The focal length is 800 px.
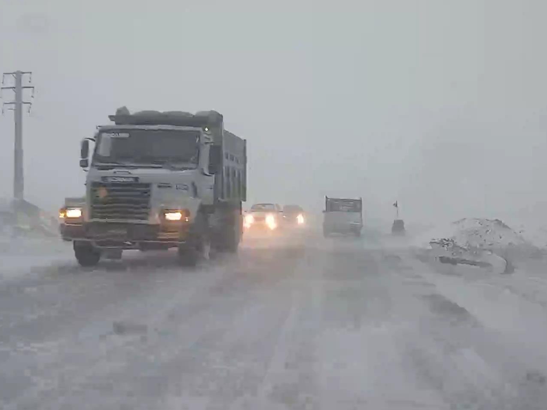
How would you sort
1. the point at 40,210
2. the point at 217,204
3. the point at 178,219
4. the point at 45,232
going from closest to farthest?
the point at 178,219, the point at 217,204, the point at 45,232, the point at 40,210

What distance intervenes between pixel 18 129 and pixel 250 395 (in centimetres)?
3727

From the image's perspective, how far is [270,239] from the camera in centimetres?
3405

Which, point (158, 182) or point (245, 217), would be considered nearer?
point (158, 182)

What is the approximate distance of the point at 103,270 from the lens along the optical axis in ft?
55.5

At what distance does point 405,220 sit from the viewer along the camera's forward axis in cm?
7353

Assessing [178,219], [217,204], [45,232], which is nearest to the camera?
[178,219]

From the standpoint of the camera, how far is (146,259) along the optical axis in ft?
66.1

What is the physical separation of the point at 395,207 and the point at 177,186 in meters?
35.6

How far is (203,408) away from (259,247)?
70.8 feet

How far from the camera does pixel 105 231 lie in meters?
16.5

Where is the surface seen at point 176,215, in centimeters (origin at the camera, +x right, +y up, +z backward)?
(-199, -21, -1643)

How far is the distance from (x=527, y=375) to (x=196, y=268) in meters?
11.3

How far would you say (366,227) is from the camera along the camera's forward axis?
5904 centimetres

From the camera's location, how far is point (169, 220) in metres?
16.4

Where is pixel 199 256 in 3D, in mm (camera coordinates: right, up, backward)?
(-1731, -1207, -18676)

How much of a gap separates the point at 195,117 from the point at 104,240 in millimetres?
4356

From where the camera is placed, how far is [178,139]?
17.8m

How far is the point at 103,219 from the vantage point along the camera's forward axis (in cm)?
1660

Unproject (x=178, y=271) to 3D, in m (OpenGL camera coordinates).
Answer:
(-2.02, -1.41, -16.99)

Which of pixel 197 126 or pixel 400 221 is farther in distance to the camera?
pixel 400 221

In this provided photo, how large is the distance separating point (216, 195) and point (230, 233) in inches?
110

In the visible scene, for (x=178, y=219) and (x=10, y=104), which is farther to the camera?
(x=10, y=104)
